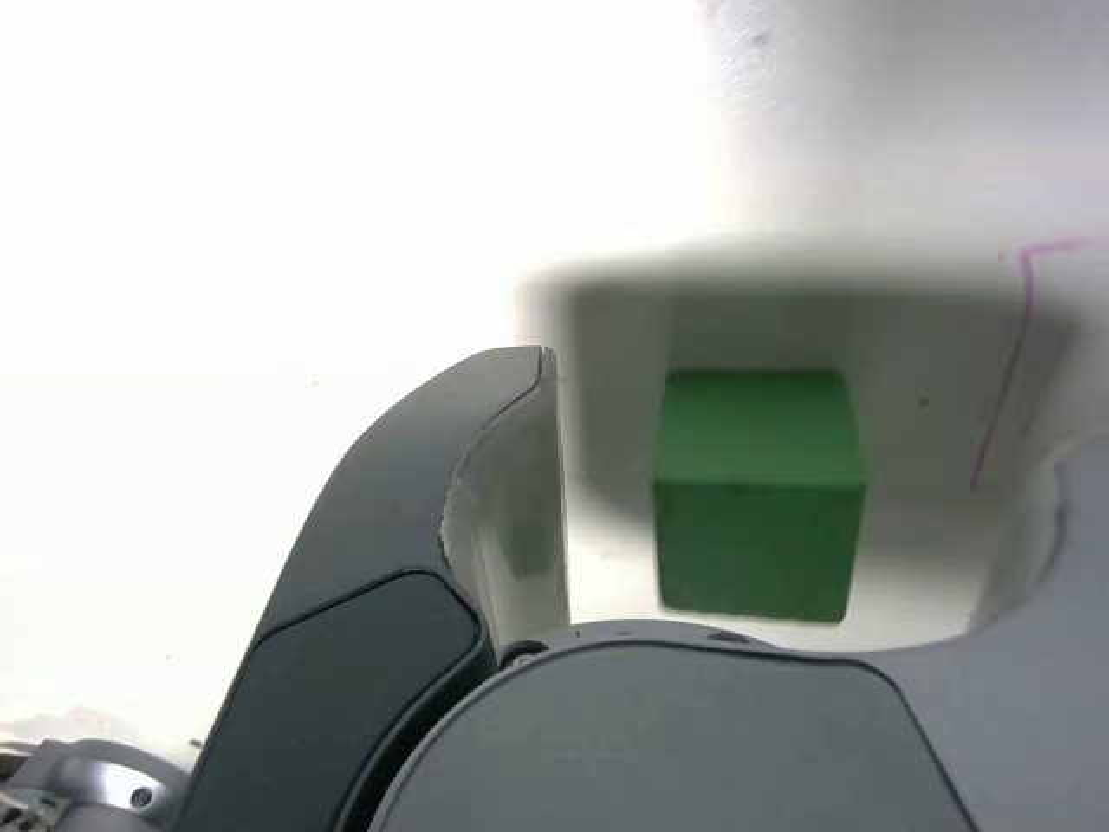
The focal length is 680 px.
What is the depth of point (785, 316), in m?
0.146
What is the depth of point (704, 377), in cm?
15.6
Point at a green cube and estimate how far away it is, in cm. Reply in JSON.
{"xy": [759, 475], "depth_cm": 12.6}
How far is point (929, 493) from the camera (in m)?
0.165
